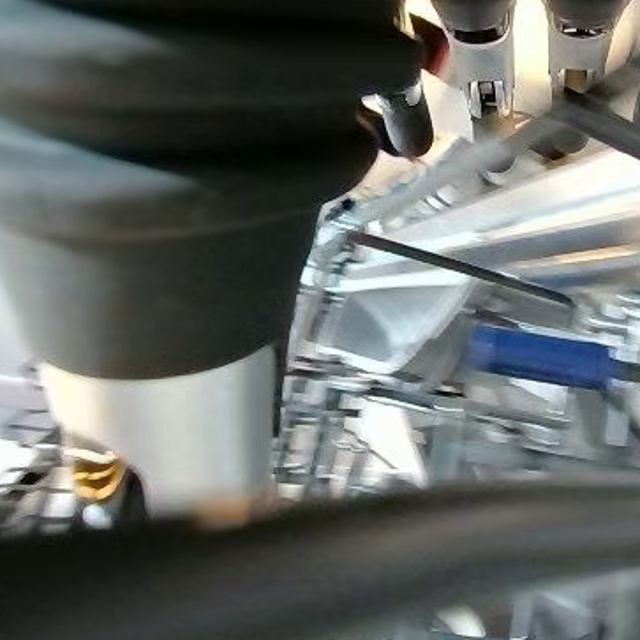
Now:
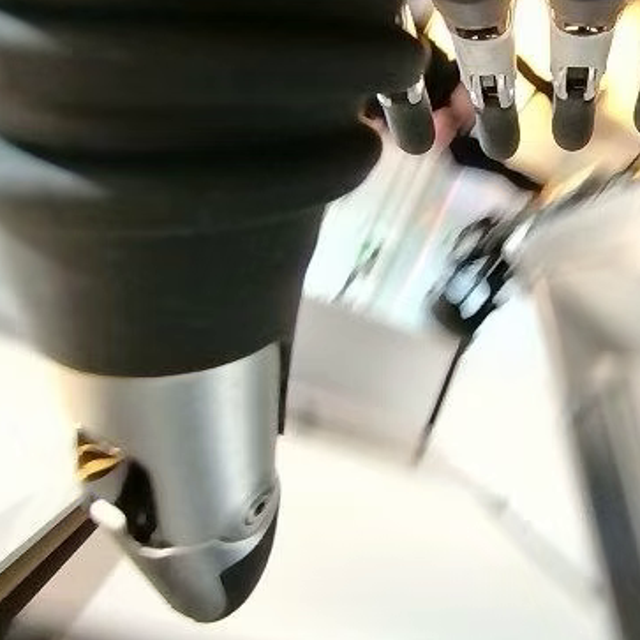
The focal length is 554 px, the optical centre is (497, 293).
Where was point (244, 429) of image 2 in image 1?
on the gripper
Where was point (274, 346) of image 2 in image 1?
on the gripper
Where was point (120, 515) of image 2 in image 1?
moved
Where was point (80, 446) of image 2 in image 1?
on the gripper
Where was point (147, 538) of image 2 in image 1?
on the gripper
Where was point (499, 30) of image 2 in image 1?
on the gripper
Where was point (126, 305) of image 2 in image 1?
on the gripper
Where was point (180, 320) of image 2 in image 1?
on the gripper
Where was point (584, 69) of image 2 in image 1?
on the gripper
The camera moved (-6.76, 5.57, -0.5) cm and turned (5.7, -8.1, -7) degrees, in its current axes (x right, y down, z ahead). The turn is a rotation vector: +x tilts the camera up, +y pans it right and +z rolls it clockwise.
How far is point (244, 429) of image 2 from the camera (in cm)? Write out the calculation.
Same point in image 1: it moves with the camera, so can't triangulate
Depth ≈ 7.1 cm
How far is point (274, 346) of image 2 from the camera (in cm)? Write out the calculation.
Same point in image 1: it moves with the camera, so can't triangulate
Depth ≈ 7.4 cm
